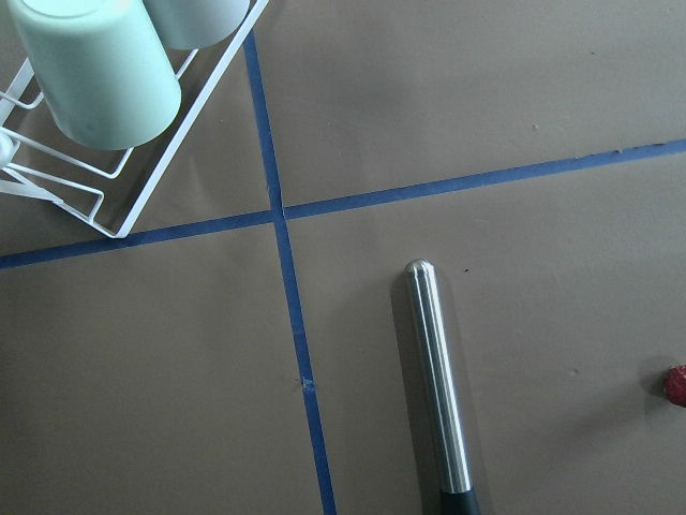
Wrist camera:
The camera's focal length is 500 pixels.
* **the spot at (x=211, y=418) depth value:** 15.2 inches
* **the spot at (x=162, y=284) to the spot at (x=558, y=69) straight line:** 13.7 inches
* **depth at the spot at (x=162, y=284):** 15.2 inches
